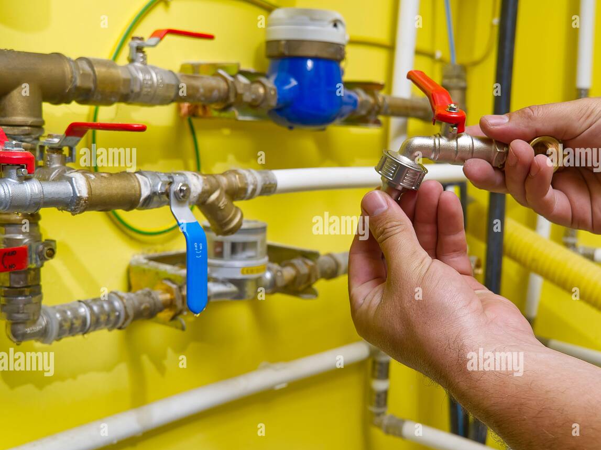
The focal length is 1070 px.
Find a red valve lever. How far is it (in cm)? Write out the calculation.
Position in the image: (99, 126)
Endpoints: (66, 129), (145, 126)
Size in the image = sqrt((145 - 66)**2 + (129 - 126)**2) = 79 px
Real size ~ 7.3 cm
Distance = focal length * real size / size in the image = 1070 * 7.3 / 79 = 98.9 cm
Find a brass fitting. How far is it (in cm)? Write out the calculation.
Position in the image: (229, 193)
Endpoints: (205, 215), (268, 170)
Size in the image = sqrt((268 - 205)**2 + (215 - 170)**2) = 77 px
Real size ~ 7.8 cm
Distance = focal length * real size / size in the image = 1070 * 7.8 / 77 = 108.4 cm
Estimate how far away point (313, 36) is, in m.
1.189
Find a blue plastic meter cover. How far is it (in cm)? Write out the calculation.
Position in the image: (309, 92)
Endpoints: (268, 76), (356, 108)
Size in the image = sqrt((356 - 268)**2 + (108 - 76)**2) = 94 px
Real size ~ 10.6 cm
Distance = focal length * real size / size in the image = 1070 * 10.6 / 94 = 120.7 cm
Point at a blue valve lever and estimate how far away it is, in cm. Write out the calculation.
Position in the image: (192, 248)
Endpoints: (179, 181), (201, 311)
Size in the image = sqrt((201 - 179)**2 + (311 - 181)**2) = 132 px
Real size ~ 12.1 cm
Distance = focal length * real size / size in the image = 1070 * 12.1 / 132 = 98.1 cm
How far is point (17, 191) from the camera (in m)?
0.918
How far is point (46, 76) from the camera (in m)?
0.983
